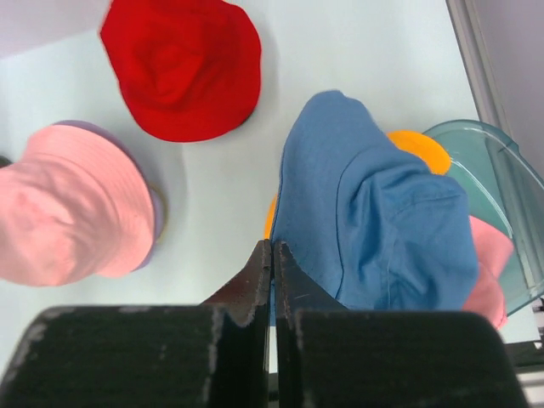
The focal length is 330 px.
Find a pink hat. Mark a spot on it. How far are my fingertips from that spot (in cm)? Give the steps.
Where the fingertips would meet: pixel (273, 243), depth ≈ 14.9 cm
Pink hat: pixel (76, 206), depth ≈ 40.0 cm
Ahead = object depth - fingertip depth = 40.0 - 14.9 = 25.1 cm
Right of the fingertips ≈ -24.0 cm
Down from the fingertips ≈ -1.7 cm
Distance = √(ahead² + right² + down²) = √(25.1² + (-24.0)² + (-1.7)²) = 34.8 cm
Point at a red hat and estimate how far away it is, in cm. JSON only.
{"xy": [185, 55], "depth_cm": 39.3}
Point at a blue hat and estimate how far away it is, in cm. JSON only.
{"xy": [410, 263], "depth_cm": 21.5}
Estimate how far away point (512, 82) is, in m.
0.51
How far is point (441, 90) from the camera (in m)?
0.54
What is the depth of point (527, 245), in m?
0.47
